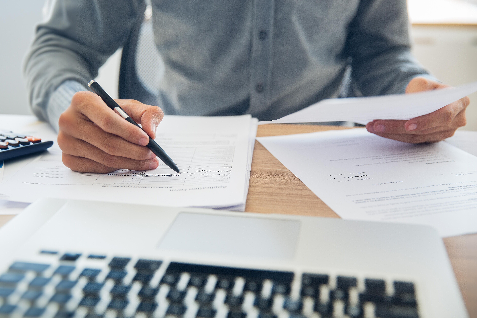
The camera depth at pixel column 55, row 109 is 53.8 centimetres.
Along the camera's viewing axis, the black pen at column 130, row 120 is 43.9 centimetres out.
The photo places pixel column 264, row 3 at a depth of 63.8 centimetres.
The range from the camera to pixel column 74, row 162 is 43.0 centimetres.
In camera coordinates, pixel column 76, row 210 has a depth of 34.4 centimetres.
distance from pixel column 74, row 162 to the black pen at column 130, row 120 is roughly 6.8 centimetres
